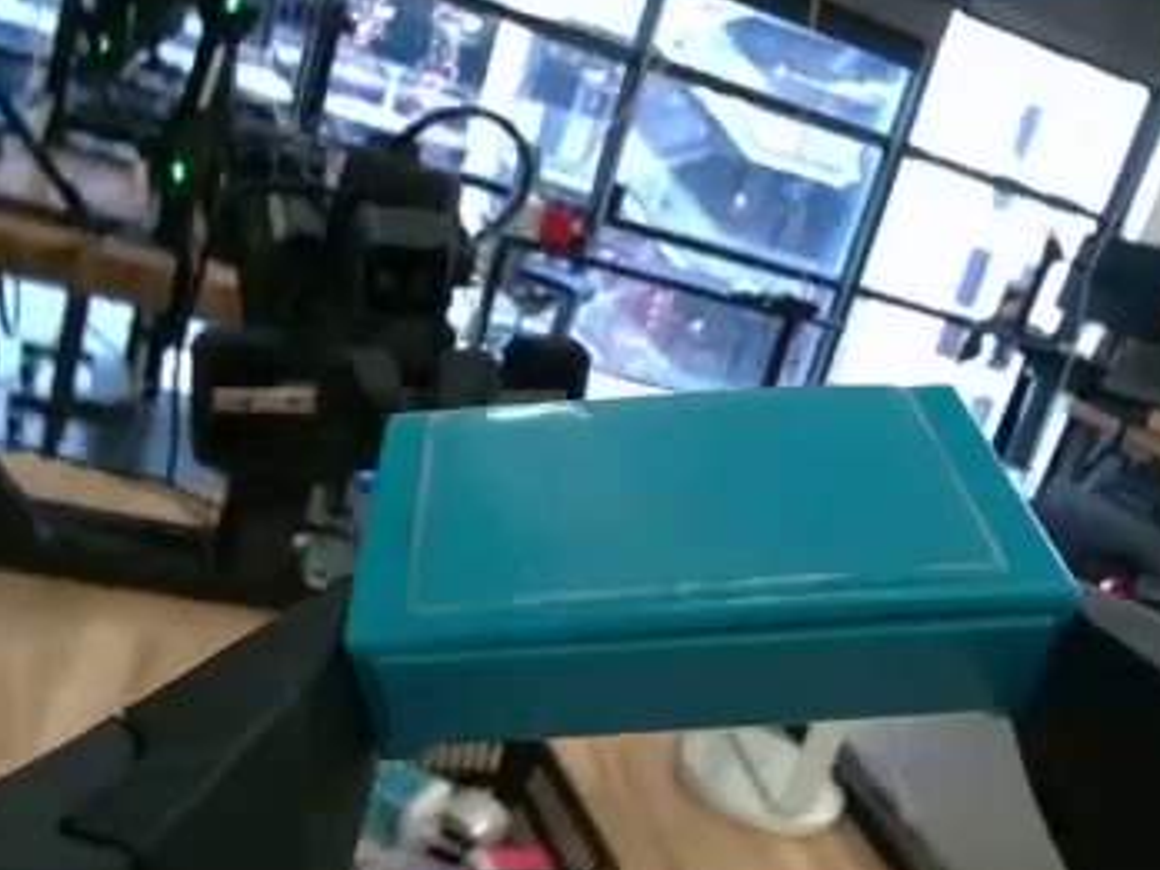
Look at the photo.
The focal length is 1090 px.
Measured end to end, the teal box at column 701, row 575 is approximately 0.062m.
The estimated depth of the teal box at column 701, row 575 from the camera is 0.095m.
